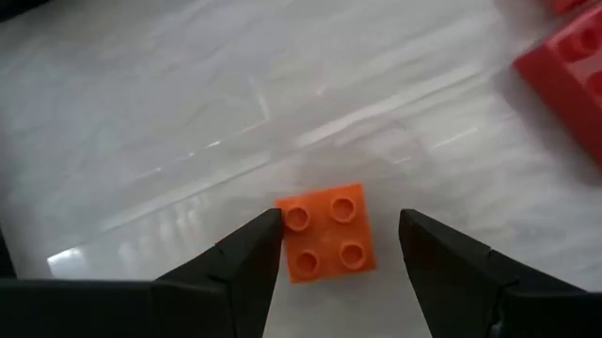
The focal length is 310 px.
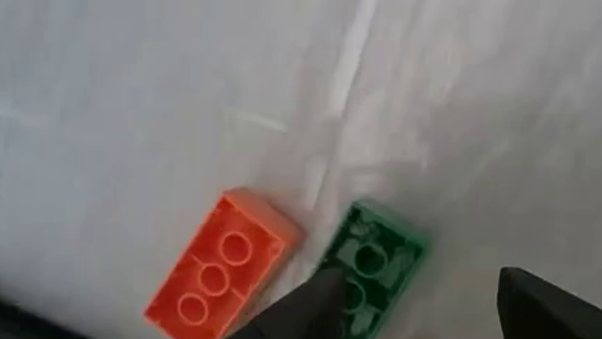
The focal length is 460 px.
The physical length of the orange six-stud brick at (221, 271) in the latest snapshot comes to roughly 69 mm.
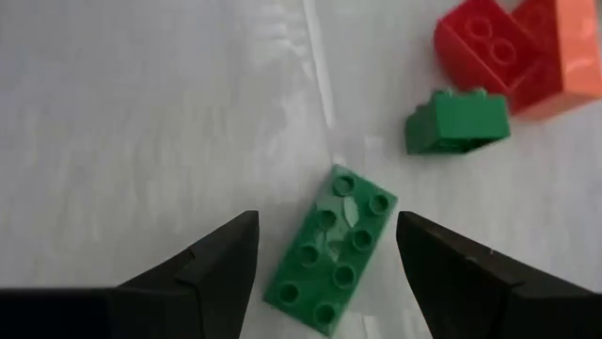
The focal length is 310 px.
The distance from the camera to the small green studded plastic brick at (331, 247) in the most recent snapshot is 127 mm.
